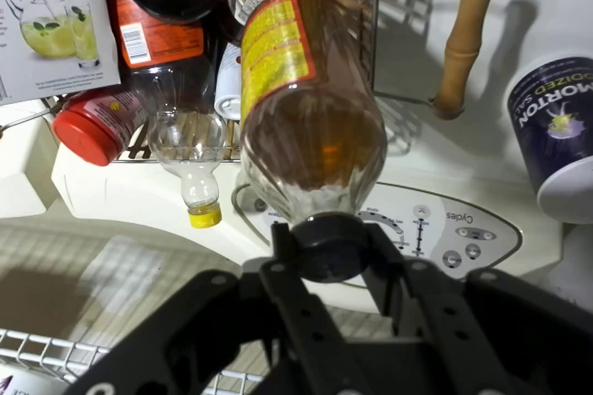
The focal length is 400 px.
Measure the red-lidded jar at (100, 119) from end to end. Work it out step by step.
True span ≈ 8.4 cm
Edges: (75, 153), (124, 87)
Span in pixels = sqrt((124 - 75)^2 + (153 - 87)^2) = 82 px
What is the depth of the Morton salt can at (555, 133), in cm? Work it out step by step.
True span ≈ 14.4 cm
Edges: (555, 60), (555, 218)
Span in pixels = 218 - 60 = 158 px
Depth = focal length * true span / span in pixels = 400 * 14.4 / 158 = 36.5 cm
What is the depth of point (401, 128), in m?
0.469
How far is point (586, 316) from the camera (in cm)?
10.3
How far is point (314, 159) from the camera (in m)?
0.171
